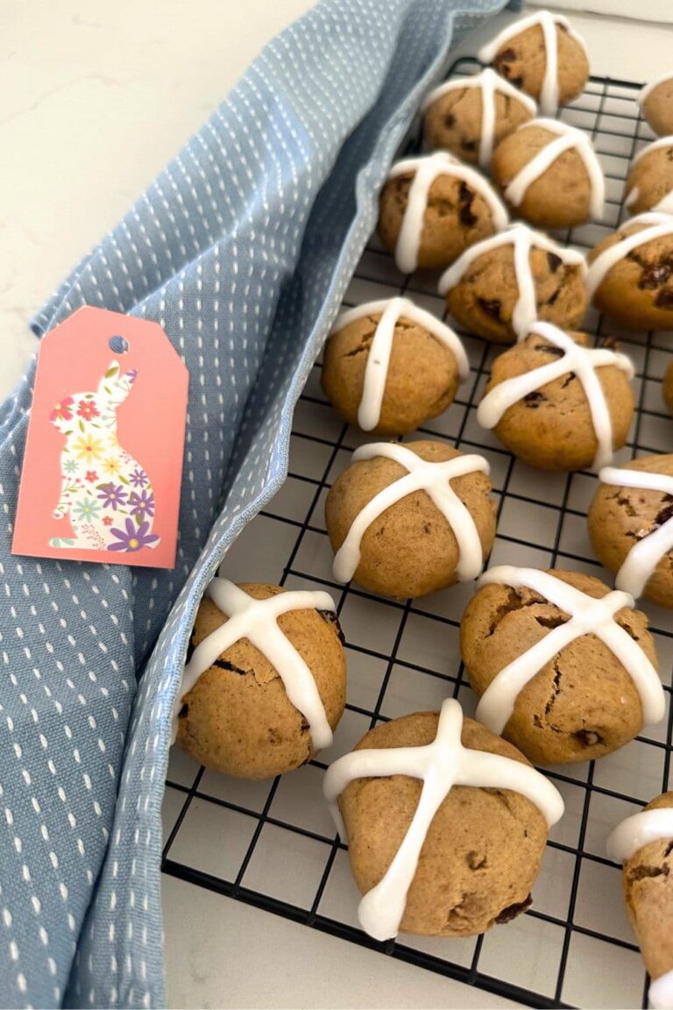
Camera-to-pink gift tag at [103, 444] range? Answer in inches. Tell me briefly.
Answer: Approximately 14.0 inches.
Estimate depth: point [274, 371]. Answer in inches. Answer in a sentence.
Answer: It's roughly 17.2 inches from the lens.
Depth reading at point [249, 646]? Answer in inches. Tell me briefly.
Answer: Approximately 13.7 inches.
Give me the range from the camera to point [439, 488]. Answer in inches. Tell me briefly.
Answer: 15.2 inches.
